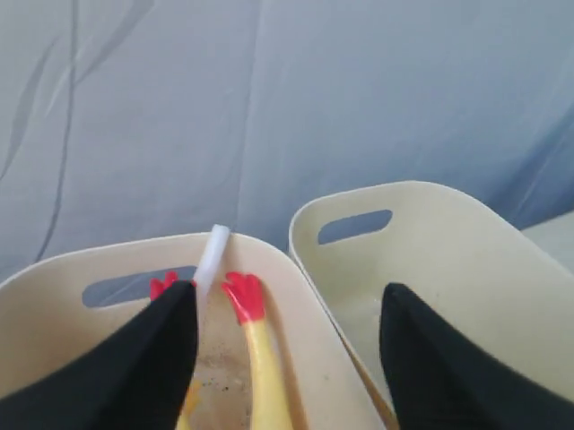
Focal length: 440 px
Operator: Does reaching the rubber chicken at (270, 414) mean moving the hand left or right? Reply in plain English.
Robot: Easy: left.
Operator: Tool tip moves 5 cm along its heading. Still short of the rubber chicken at (270, 414) afterwards? True or false?
Robot: true
